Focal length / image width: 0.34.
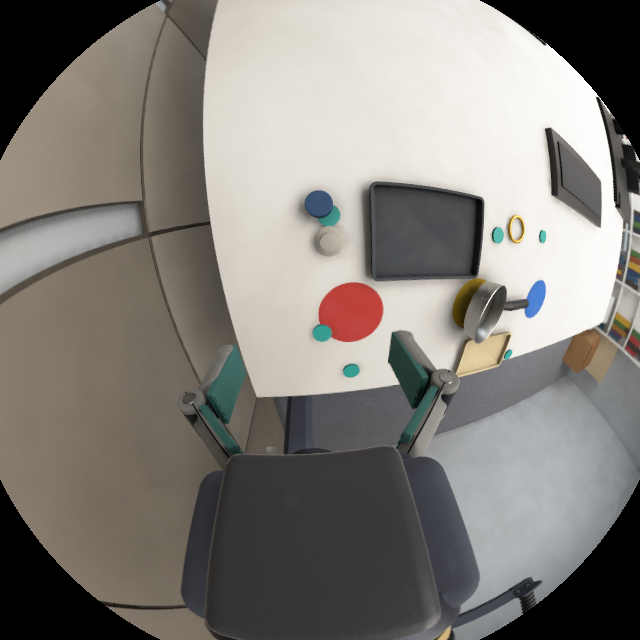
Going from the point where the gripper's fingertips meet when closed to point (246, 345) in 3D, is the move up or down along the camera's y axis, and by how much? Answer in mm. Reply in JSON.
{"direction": "down", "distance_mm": 24}

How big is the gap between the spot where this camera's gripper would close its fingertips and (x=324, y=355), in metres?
0.253

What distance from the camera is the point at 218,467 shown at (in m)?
0.544

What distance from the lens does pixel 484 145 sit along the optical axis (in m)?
0.206

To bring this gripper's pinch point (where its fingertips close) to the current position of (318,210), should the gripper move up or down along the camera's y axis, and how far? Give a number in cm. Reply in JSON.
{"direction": "up", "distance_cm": 16.0}

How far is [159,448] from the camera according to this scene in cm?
32.1

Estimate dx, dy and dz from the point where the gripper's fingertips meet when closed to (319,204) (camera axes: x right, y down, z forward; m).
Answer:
(0.002, -0.168, 0.112)

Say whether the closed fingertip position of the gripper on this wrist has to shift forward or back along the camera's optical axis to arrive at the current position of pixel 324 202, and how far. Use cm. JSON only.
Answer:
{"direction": "forward", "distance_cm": 11.1}

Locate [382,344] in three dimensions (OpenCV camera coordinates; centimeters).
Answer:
(11.4, 4.5, 37.9)

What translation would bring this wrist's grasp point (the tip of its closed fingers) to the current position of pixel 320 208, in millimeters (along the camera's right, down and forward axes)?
(4, -163, 114)

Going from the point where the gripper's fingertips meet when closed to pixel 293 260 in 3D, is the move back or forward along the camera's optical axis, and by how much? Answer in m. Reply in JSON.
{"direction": "forward", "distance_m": 0.168}

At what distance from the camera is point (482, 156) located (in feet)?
0.712

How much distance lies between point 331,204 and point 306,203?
0.105 ft

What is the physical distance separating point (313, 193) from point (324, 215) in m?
0.033

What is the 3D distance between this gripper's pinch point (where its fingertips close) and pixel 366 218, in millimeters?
229

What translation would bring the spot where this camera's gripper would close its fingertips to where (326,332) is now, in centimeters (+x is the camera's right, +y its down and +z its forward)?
(1.4, -0.1, 22.1)

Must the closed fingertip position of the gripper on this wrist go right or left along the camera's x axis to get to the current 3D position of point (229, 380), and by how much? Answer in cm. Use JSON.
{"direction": "left", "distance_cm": 4.7}

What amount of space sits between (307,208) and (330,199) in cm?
3.2

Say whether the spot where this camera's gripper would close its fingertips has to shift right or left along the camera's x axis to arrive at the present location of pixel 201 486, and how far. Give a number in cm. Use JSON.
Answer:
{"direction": "left", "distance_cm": 3.0}

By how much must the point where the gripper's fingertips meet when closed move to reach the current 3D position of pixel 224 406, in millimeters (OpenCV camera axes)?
(-47, 24, -36)
